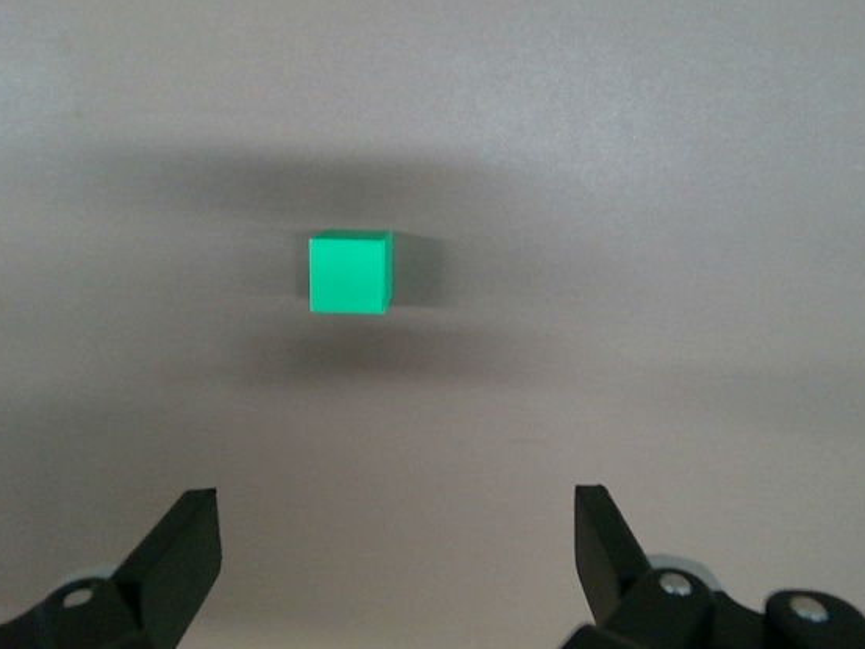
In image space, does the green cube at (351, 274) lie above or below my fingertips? above
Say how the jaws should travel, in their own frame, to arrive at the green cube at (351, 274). 0.028 metres to the left, then 0.047 metres up, then 0.123 metres forward
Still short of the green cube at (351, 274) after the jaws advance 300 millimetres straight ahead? no
